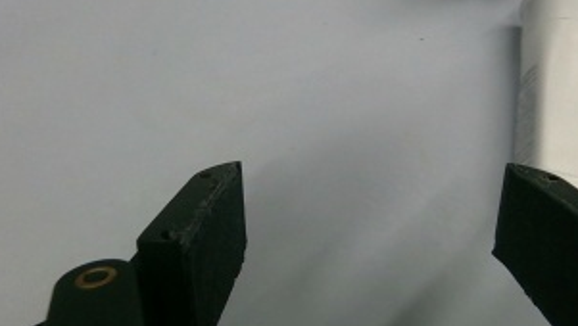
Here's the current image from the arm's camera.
depth of the spot at pixel (50, 169) relative to the spot at pixel (175, 269), how much more
I need it in m. Answer in JSON.

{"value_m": 0.084}

Could you figure out which of the spot at pixel (379, 148) and the spot at pixel (413, 319) is farther away? Answer in JSON.

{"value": "spot at pixel (379, 148)"}

Give the depth of the spot at pixel (2, 248) relative to the camera. I need it in m. Answer in JSON.

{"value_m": 0.142}

Give the depth of the spot at pixel (104, 91) relative to the camera. I need it in m. Answer in JSON.

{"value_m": 0.164}

What's the camera's distance to the spot at pixel (300, 66) in m? Answer in JSON.

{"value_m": 0.162}

The spot at pixel (2, 248) and the spot at pixel (300, 66): distance in m? Answer in JSON.

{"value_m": 0.116}

